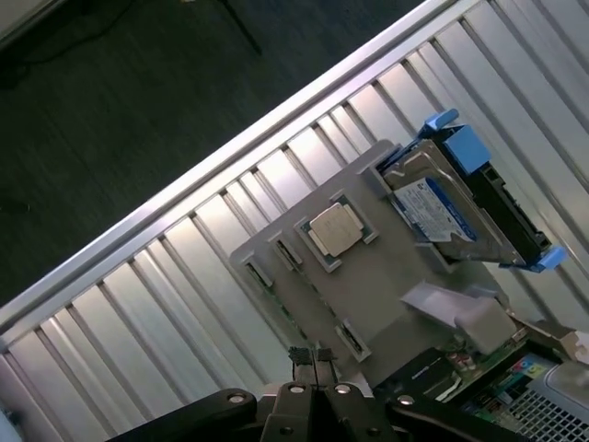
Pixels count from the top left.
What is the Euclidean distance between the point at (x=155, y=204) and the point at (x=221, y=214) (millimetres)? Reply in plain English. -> Straight-line distance, the point at (x=155, y=204) to the point at (x=221, y=214): 70 mm.
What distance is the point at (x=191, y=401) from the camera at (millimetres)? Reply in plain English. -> Seen from the camera, the point at (x=191, y=401) lies at a depth of 370 mm.
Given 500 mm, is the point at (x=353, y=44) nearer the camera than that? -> No.
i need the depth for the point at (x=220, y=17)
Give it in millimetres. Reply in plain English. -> In camera coordinates, the point at (x=220, y=17) has a depth of 1256 mm.
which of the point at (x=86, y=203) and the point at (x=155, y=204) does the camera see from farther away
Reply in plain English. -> From the camera's viewpoint, the farther of the point at (x=86, y=203) and the point at (x=155, y=204) is the point at (x=86, y=203).
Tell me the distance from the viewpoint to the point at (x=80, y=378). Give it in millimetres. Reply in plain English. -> Seen from the camera, the point at (x=80, y=378) lies at a depth of 370 mm.
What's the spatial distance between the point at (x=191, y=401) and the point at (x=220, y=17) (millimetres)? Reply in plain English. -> A string stretched from the point at (x=191, y=401) to the point at (x=220, y=17) would measure 1279 mm.
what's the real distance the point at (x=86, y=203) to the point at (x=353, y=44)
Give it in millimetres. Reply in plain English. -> The distance from the point at (x=86, y=203) to the point at (x=353, y=44) is 1059 mm.
